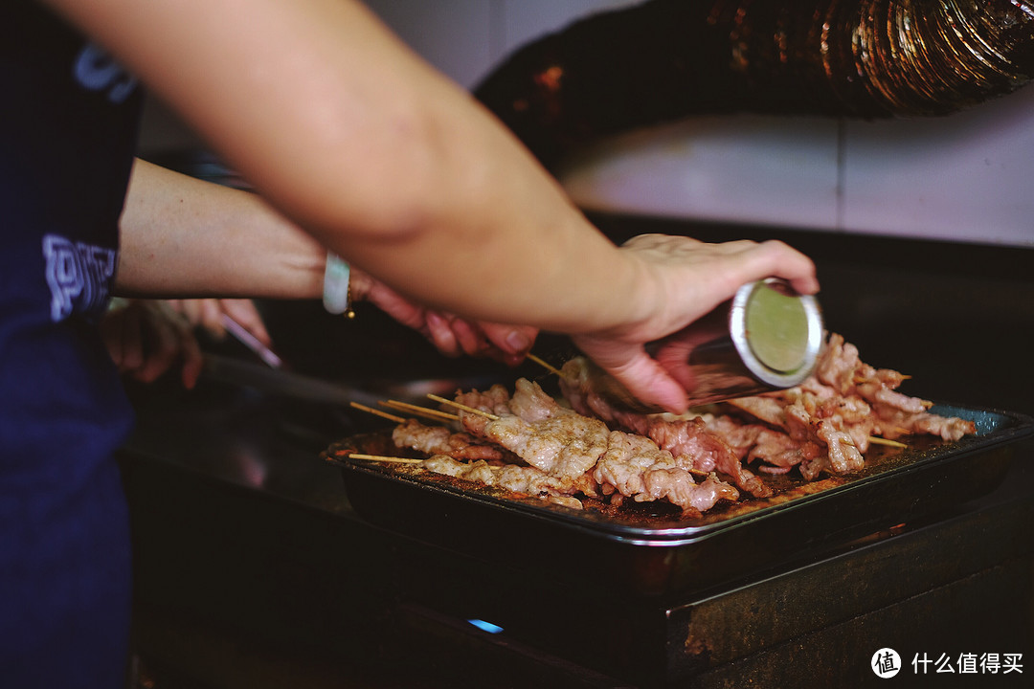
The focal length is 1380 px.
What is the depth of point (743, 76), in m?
1.231
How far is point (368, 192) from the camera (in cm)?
62.6
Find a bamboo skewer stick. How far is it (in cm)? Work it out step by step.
Location: (420, 411)
Opposite edges: (380, 402), (458, 418)
Apparent size = √((458 - 380)² + (418 - 402)²) = 80 px
True size ≈ 6.0 cm
Distance = focal length · true size / apparent size = 1380 · 6.0 / 80 = 103.5 cm
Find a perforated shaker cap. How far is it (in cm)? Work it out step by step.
Location: (775, 332)
Opposite edges: (754, 282), (798, 384)
Apparent size = √((798 - 754)² + (384 - 282)²) = 111 px
True size ≈ 6.4 cm
Distance = focal length · true size / apparent size = 1380 · 6.4 / 111 = 79.6 cm
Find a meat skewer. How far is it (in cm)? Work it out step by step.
Location: (587, 451)
Opposite edges: (460, 397), (736, 498)
Apparent size = √((736 - 460)² + (498 - 397)²) = 294 px
True size ≈ 20.1 cm
Distance = focal length · true size / apparent size = 1380 · 20.1 / 294 = 94.3 cm
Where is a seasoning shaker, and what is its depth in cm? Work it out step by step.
Location: (735, 348)
Opposite edges: (603, 395), (820, 317)
Apparent size = √((820 - 603)² + (395 - 317)²) = 231 px
True size ≈ 13.5 cm
Distance = focal length · true size / apparent size = 1380 · 13.5 / 231 = 80.6 cm
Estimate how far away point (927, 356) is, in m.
1.191
